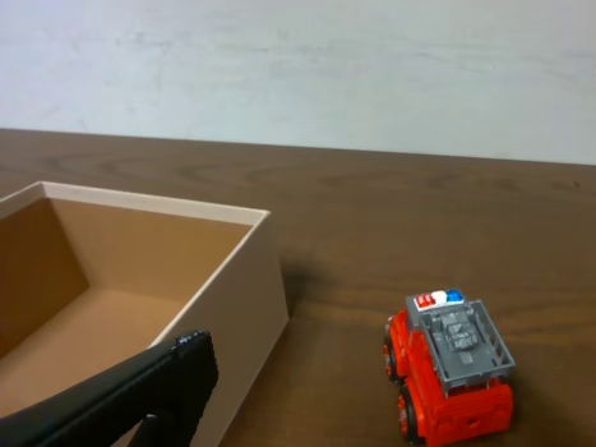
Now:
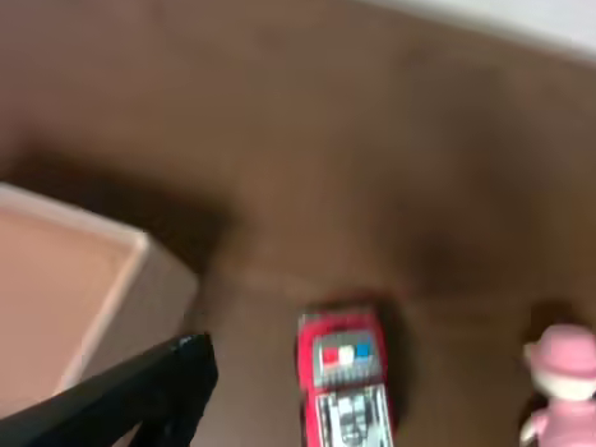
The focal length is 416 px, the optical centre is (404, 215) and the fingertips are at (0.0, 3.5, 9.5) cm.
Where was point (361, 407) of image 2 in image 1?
[464, 318]
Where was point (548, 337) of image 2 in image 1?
out of view
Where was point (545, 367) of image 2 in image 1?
out of view
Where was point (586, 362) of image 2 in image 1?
out of view
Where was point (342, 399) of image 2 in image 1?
[444, 314]
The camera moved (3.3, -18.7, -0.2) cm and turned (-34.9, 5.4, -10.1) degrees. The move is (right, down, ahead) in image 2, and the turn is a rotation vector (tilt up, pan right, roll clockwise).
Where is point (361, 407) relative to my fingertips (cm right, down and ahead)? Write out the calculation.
Same point in image 1: (464, 318)
Lens distortion: small
Corrected for the turn = (464, 318) rotated by (34.9, -5.4, 10.1) degrees = (429, 63)
Disparity in y = 63 - 407 = -344 px
Pixels from centre = 63 - 215 = -152 px
Depth = (focal length * move down - pixels from centre * move ahead) / disparity = (416 * (-18.7) - (-152) * (-0.2)) / (-344) = (-7779.2 - 30.4) / (-344) = -7809.6 / (-344) = 22.7 cm
Right of the camera = (x - centre x) * depth / focal length = (361 - 404) * 22.7 / 416 = -2.3 cm
Down from the camera = (y - centre y) * depth / focal length = (407 - 215) * 22.7 / 416 = 10.5 cm
From the fingertips = (right, down, depth) - fingertips = (-2.3, 10.5, 22.7) - (0.0, 3.5, 9.5) = (-2.3, 7.0, 13.2) cm
Would the fingertips close on that exact spot? no
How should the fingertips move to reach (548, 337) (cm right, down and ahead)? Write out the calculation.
Same point in image 1: out of view, so can't triangulate
Depth by eye: about 30.8 cm
Right of the camera = (x - centre x) * depth / focal length = (548 - 404) * 30.8 / 416 = 10.7 cm
Down from the camera = (y - centre y) * depth / focal length = (337 - 215) * 30.8 / 416 = 9.0 cm
From the fingertips = (right, down, depth) - fingertips = (10.7, 9.0, 30.8) - (0.0, 3.5, 9.5) = (10.7, 5.5, 21.3) cm
Would the fingertips close on that exact spot? no
